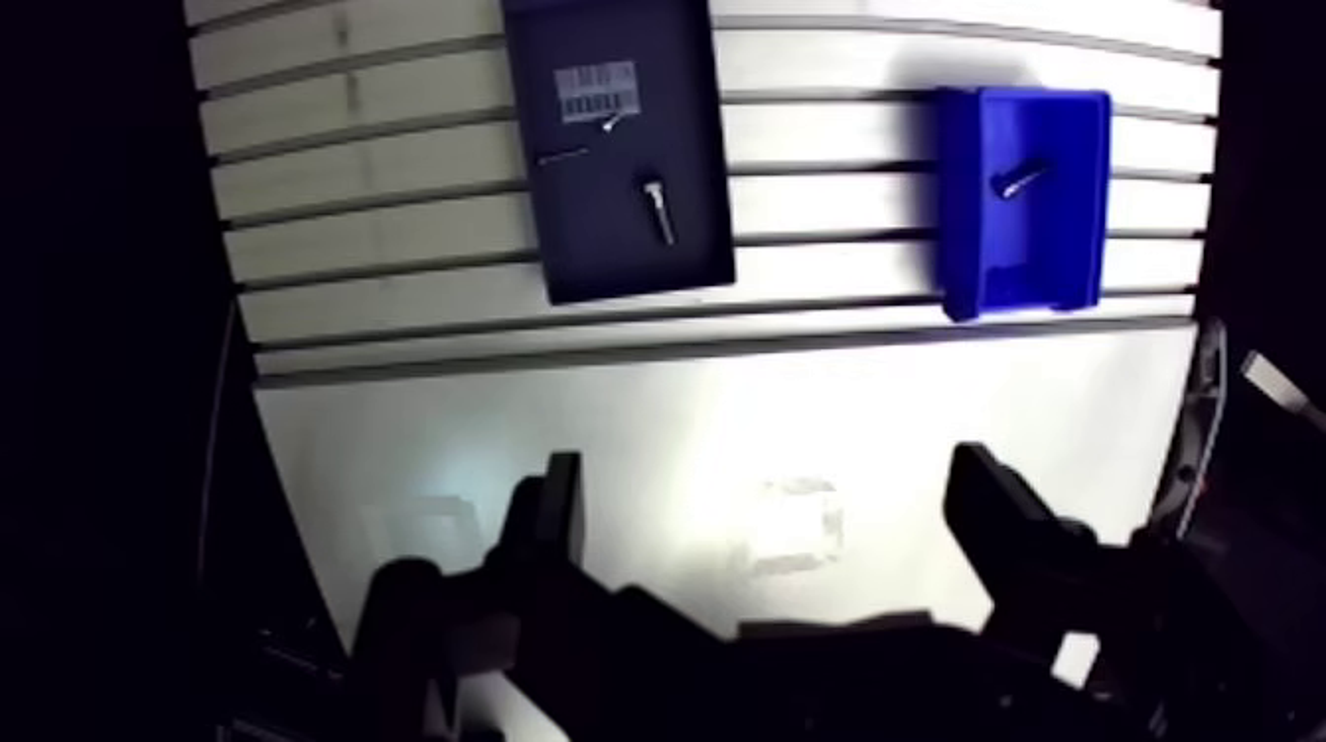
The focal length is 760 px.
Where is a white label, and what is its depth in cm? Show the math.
Pixel: (596, 85)
Edge pixels: (559, 97), (636, 86)
Apparent span = √((636 - 559)² + (97 - 86)²) = 78 px
Actual span ≈ 4.9 cm
Depth = focal length × actual span / apparent span = 760 × 4.9 / 78 = 47.7 cm
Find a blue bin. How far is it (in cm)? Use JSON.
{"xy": [1025, 135], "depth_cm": 47.5}
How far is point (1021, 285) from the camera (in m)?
0.505
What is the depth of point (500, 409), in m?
0.554
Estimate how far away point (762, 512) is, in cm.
59.5
